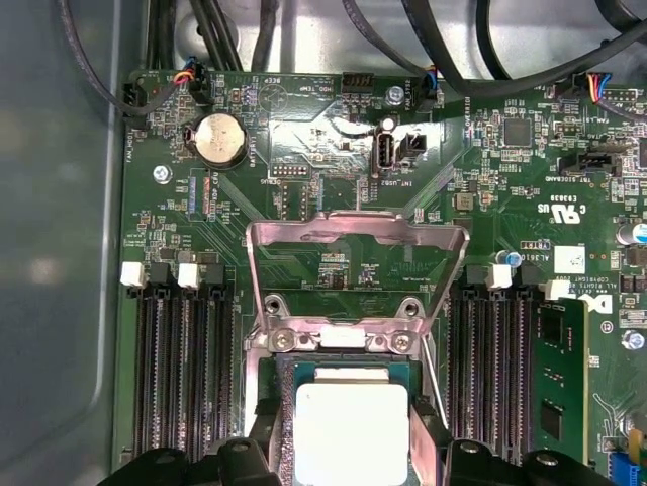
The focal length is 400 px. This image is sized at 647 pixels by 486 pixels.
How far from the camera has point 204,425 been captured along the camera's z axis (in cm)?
15.8

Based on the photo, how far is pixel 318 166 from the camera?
0.17 meters

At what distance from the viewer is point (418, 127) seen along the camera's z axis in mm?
166

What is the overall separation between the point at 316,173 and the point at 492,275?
0.08m

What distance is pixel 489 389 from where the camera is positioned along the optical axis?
6.27 inches

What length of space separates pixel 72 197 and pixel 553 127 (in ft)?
0.62

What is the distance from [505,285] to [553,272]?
3.4cm

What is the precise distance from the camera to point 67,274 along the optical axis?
0.434ft

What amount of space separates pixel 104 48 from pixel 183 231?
7.5 centimetres

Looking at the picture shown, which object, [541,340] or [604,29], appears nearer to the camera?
[541,340]

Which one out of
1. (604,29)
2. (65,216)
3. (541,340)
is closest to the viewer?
(65,216)

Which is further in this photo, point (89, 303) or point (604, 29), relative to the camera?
point (604, 29)

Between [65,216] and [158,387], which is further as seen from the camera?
[158,387]

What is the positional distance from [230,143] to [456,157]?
0.09 m

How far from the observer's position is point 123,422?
157 mm

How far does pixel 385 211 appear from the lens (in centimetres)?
16.5

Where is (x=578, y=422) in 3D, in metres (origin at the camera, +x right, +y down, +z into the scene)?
(0.086, 0.058, 0.132)

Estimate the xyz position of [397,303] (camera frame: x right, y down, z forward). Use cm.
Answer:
(3.1, 2.3, 16.3)

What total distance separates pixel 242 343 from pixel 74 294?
6.2cm

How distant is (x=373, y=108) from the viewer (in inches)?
6.55

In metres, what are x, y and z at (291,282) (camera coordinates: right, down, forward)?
(-0.012, 0.014, 0.163)

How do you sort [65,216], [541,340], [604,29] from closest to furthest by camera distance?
[65,216]
[541,340]
[604,29]

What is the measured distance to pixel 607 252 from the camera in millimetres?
166
